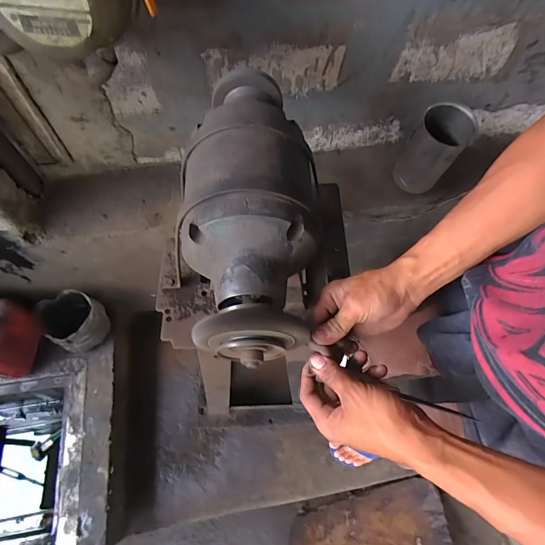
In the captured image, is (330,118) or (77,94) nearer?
(77,94)

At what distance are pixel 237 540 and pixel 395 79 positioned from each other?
2020 mm

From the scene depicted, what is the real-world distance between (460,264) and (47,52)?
554 millimetres

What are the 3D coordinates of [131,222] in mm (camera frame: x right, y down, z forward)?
(-367, -129, 941)

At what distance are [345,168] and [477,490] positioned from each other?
862 mm

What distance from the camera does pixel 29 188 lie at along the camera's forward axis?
0.91 metres

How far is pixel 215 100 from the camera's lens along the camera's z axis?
53.3cm

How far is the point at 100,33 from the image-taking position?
1.485 feet

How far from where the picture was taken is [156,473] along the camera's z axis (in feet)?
3.78

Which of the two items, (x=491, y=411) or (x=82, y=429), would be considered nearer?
(x=491, y=411)

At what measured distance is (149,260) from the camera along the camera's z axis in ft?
3.40

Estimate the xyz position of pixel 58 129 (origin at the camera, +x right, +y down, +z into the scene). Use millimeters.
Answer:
(-485, -326, 823)

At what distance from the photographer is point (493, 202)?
357 mm

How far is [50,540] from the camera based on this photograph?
0.97 metres

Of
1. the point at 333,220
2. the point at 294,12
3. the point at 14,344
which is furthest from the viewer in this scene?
the point at 14,344

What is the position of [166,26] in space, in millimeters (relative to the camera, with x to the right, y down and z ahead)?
(-201, -465, 686)

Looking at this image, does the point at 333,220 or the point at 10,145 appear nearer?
the point at 333,220

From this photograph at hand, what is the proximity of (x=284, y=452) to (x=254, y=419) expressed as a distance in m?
0.14

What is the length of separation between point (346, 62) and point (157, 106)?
0.44m

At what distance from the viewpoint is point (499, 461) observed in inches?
12.08

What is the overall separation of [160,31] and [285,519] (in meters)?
2.07

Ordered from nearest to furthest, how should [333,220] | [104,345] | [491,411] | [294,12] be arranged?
[491,411]
[333,220]
[294,12]
[104,345]

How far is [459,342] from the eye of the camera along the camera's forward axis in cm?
42.4
